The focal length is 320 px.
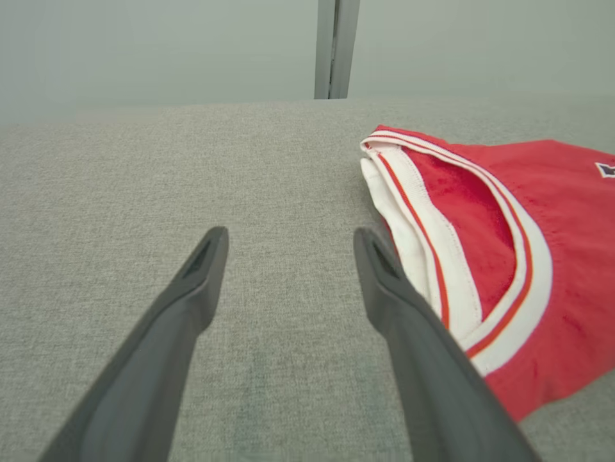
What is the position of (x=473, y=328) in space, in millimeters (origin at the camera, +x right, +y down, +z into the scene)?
(73, 43, 143)

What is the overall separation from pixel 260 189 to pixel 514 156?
0.568ft

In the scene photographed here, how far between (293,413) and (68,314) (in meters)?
0.128

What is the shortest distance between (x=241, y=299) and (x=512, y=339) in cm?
12.7

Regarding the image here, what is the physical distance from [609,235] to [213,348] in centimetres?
21.1

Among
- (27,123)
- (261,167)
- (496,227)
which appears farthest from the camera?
(27,123)

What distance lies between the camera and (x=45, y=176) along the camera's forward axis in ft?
0.789

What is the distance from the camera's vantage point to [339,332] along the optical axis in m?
0.162

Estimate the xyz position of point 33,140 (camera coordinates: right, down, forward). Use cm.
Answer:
(-28.2, -9.3, 29.0)

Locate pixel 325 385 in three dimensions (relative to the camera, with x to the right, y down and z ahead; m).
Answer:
(0.008, 0.070, 0.144)

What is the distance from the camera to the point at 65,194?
222 mm

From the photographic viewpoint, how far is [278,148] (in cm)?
27.9

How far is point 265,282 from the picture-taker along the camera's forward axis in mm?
178

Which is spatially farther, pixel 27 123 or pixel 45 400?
pixel 27 123

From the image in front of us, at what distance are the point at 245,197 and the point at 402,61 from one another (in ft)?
1.966

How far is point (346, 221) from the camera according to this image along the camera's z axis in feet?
0.702

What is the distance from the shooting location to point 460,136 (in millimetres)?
302

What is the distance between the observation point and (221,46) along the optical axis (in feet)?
1.866

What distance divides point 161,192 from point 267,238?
95 mm

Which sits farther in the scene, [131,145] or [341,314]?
[131,145]

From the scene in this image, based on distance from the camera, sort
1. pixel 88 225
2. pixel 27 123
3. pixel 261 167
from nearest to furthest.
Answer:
1. pixel 88 225
2. pixel 261 167
3. pixel 27 123

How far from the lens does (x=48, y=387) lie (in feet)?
0.434

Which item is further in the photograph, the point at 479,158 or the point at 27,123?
the point at 27,123
